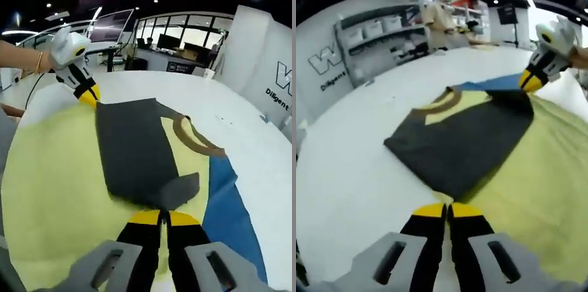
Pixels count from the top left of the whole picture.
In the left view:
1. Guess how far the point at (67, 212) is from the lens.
131 millimeters.
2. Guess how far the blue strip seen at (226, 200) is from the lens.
164 millimeters.
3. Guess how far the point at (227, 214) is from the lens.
148 millimeters.
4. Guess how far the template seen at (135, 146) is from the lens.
218 millimeters.
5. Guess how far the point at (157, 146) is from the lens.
223 millimeters.
